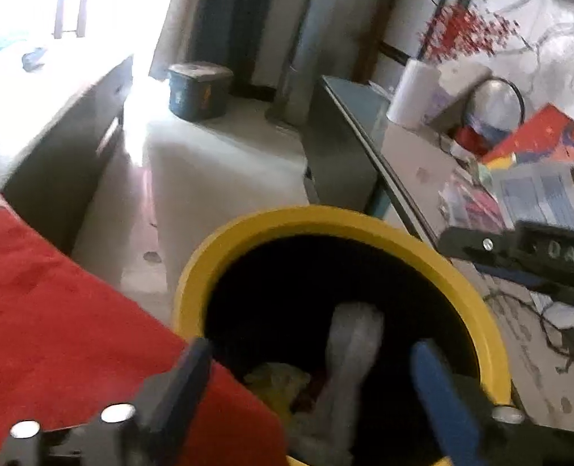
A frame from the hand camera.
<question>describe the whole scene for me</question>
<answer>A round container with a thick yellow rim sits in front of the gripper, with some blurry pale and yellowish items inside its dark interior. A large red surface fills the lower left, and a grey surface on the right holds a white cylindrical object and some colourful clutter. Behind it is a glossy floor with a dark bin-like object further back.</answer>
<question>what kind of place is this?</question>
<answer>It looks like an indoor room with a shiny, light-coloured floor and some counters or furniture.</answer>
<question>What is the depth value of the point at 350,355, in cm?</question>
<answer>36.6</answer>
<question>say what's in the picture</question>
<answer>A gripper's dark fingers are over a round, yellow-rimmed bin with a dark inside and a few blurry items in it, next to something red.</answer>
<question>what's the gap in depth from the point at 74,330 to the point at 383,268
Report lengths in cm.</question>
<answer>22.7</answer>
